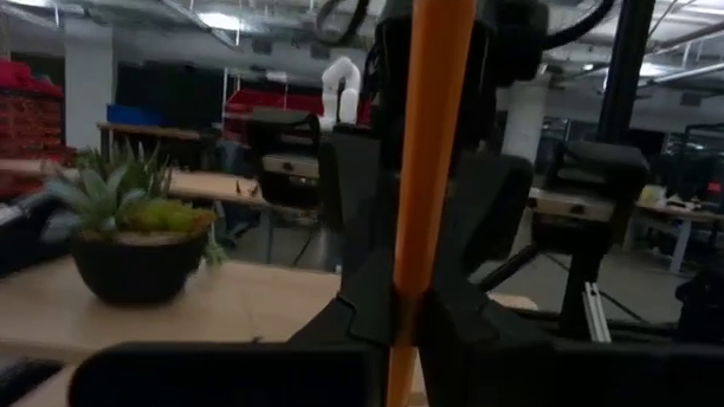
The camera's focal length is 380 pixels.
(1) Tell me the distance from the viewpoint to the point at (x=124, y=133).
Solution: 13.4ft
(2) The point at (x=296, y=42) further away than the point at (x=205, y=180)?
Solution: Yes
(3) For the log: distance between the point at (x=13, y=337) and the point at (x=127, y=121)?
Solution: 15.2ft
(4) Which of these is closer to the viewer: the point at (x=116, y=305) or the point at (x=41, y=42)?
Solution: The point at (x=116, y=305)
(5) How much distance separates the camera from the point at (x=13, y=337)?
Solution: 0.8ft
